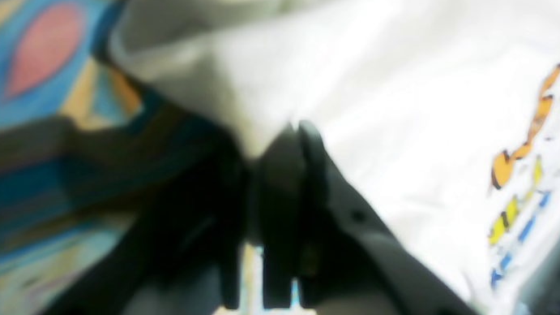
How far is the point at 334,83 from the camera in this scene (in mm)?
126

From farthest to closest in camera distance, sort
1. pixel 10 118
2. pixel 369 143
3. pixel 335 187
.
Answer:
pixel 369 143 → pixel 335 187 → pixel 10 118

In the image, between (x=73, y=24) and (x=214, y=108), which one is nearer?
(x=73, y=24)

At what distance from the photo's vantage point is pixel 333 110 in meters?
0.131

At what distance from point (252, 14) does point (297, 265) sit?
55 millimetres

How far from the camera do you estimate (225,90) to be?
9.6 cm

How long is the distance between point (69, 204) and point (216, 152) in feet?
0.110

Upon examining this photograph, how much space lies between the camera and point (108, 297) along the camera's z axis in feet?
0.211

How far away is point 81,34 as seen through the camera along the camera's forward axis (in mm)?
75

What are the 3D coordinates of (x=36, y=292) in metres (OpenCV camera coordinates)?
(-0.051, 0.028, 0.090)

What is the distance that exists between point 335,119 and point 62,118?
78 mm

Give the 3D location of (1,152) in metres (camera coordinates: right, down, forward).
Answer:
(-0.047, -0.001, 0.074)

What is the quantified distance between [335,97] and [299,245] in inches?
1.99

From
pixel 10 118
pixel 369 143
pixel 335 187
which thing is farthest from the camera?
pixel 369 143

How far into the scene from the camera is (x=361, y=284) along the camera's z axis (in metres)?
0.075

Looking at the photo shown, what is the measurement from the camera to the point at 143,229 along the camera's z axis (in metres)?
0.080

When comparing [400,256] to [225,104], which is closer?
[400,256]

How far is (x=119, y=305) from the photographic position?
63 millimetres

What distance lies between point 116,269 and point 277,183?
3.8 cm

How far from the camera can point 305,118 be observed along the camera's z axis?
121 millimetres

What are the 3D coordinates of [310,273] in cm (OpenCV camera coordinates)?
(0.7, 2.6, 9.6)
